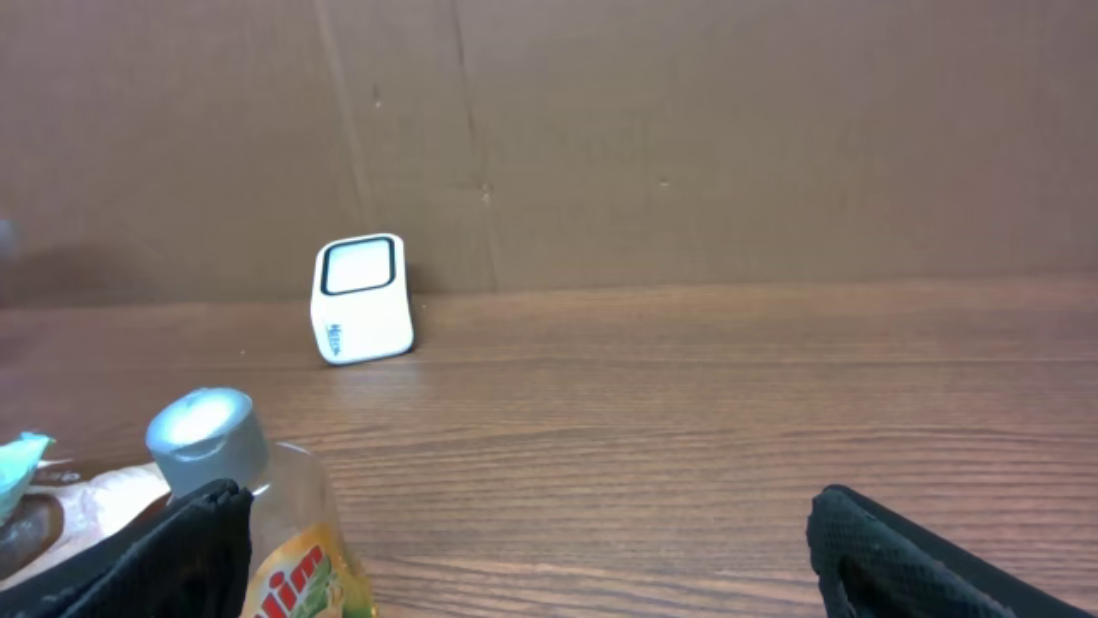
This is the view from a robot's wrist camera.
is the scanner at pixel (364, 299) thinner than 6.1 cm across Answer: no
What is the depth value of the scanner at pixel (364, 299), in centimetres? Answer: 51.8 cm or so.
